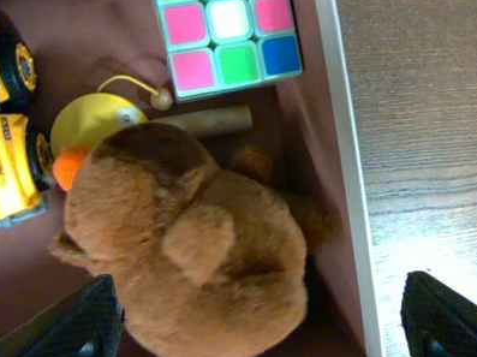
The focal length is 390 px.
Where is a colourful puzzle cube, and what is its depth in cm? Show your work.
Pixel: (226, 21)
Endpoints: (164, 31), (291, 6)
Size in the image = sqrt((291 - 164)^2 + (31 - 6)^2) = 129 px
True size ≈ 5.5 cm
Depth = focal length * true size / size in the image = 390 * 5.5 / 129 = 16.6 cm
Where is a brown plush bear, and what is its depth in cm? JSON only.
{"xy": [198, 253], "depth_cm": 14.0}
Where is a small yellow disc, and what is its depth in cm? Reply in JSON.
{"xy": [90, 125], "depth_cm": 19.7}
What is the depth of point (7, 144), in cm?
16.6
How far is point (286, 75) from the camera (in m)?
0.17
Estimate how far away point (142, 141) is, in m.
0.16
